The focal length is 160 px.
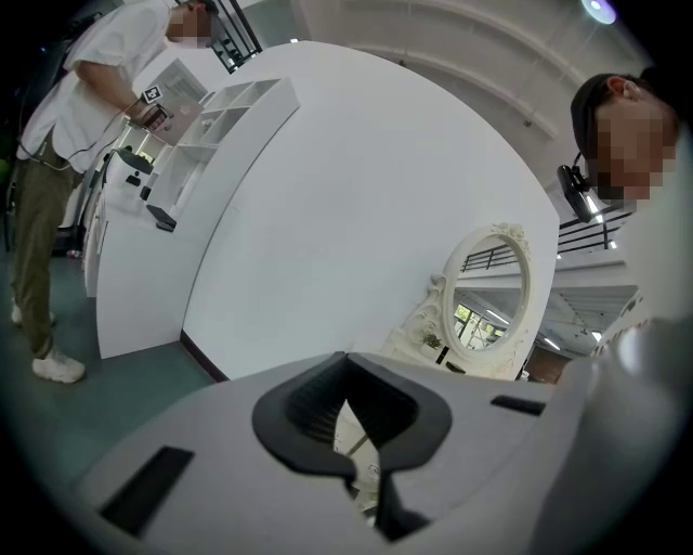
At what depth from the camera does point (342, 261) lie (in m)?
0.72

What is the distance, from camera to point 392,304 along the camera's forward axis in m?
0.69

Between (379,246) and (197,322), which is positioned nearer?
(379,246)

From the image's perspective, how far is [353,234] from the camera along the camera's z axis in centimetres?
72.7

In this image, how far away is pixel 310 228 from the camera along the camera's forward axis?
29.68 inches

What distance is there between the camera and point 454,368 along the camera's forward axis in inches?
20.75

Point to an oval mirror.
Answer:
(488, 291)

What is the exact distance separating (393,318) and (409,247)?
0.32 m

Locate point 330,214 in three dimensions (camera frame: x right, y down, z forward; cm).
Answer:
(-7.0, -28.8, 74.6)

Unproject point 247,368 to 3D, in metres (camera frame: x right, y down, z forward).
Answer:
(-0.539, 0.515, 0.747)

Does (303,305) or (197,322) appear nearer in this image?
(303,305)

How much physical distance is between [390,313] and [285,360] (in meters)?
0.55

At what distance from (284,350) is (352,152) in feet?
3.56

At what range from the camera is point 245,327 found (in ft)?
2.50

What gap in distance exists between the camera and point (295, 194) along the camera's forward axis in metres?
0.78

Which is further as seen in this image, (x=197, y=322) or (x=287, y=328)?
(x=197, y=322)

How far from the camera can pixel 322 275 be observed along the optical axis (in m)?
0.73

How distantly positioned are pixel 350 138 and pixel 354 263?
729 millimetres
